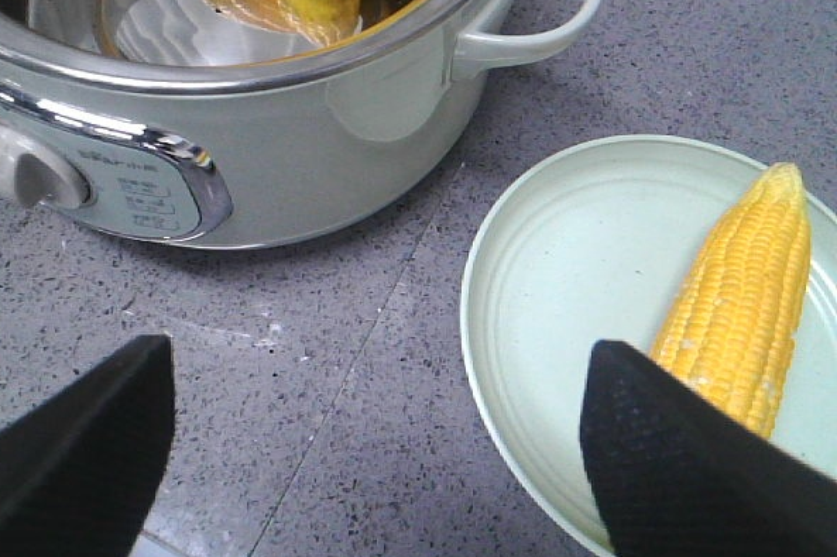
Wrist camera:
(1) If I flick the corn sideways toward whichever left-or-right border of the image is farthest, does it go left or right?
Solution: Left
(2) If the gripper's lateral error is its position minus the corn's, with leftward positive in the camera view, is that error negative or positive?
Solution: Positive
